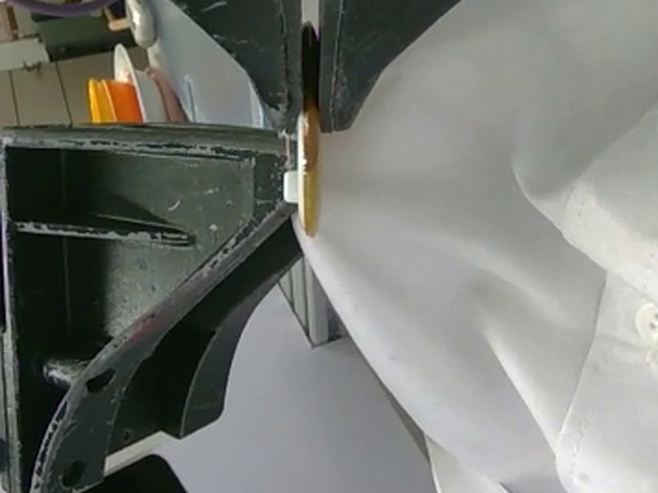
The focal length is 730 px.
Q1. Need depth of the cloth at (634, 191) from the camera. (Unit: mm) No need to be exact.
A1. 141 mm

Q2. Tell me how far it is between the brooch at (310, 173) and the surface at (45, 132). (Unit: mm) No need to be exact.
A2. 73 mm

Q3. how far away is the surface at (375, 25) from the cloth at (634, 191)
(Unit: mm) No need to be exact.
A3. 78 mm

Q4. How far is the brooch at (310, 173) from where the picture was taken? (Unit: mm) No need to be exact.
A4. 143 mm

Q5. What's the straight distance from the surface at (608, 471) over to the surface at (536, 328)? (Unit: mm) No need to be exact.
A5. 37 mm

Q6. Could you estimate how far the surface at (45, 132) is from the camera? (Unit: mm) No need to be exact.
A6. 173 mm

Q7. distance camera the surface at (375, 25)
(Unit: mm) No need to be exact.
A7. 87 mm

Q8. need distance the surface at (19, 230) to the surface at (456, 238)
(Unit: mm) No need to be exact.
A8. 108 mm

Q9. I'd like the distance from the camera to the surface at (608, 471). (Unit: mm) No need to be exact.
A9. 177 mm

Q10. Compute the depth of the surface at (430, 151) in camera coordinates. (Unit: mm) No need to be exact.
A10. 161 mm

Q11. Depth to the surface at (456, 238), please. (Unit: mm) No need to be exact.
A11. 170 mm

